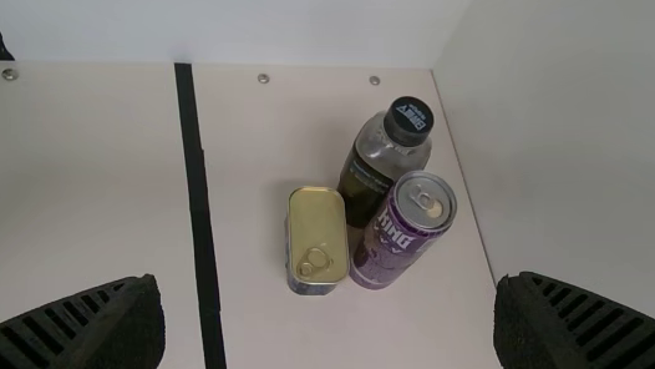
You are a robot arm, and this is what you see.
Input: What's the grasp width for the can @ (417, 212)?
Output: Maybe 50 mm.
Input: open gripper how much for the bottle cap @ (409, 120)?
Output: Around 38 mm across.
Input: What's the distance to the bottle cap @ (409, 120) from the camera position?
Output: The camera is 400 mm from the bottle cap @ (409, 120).
